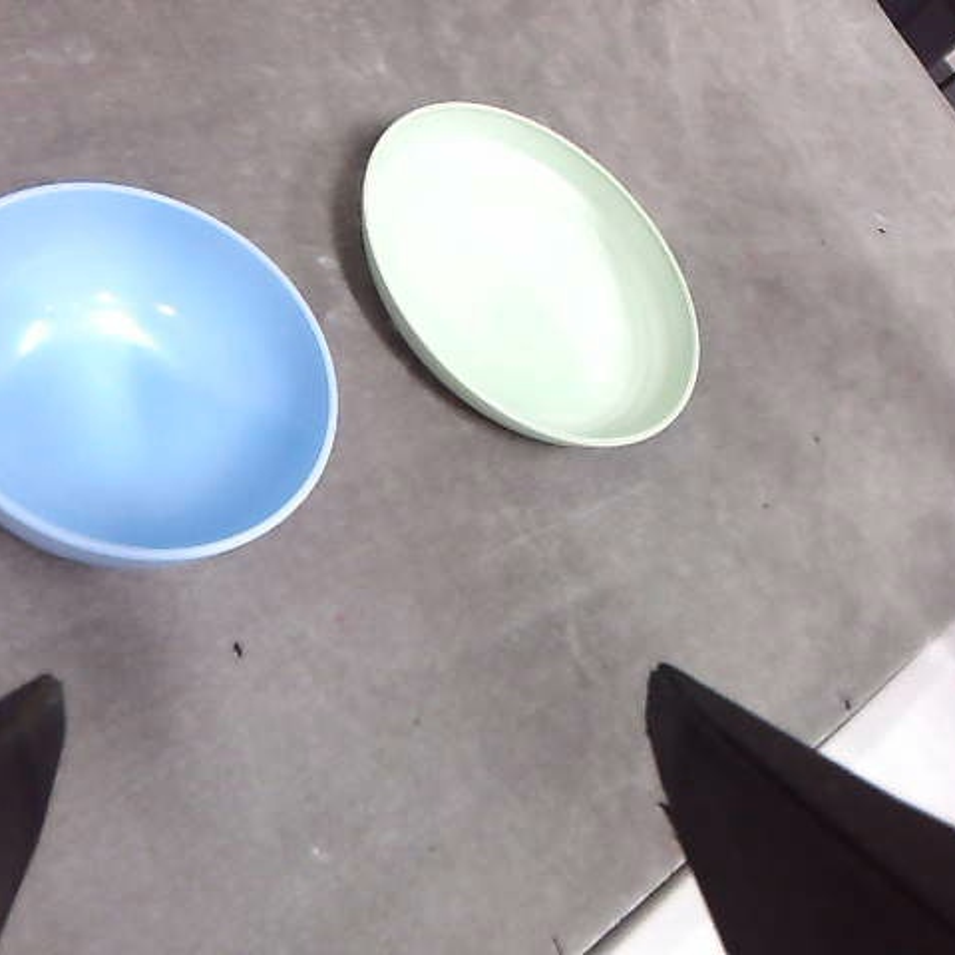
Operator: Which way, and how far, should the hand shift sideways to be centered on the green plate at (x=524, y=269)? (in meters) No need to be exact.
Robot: Estimate: 0.09m right.
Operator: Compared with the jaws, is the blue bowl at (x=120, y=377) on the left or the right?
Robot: My answer: left.
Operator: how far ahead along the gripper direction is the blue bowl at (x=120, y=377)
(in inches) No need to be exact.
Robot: It's 9in.
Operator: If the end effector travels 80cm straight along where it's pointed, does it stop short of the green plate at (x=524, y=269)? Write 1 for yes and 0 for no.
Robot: 0
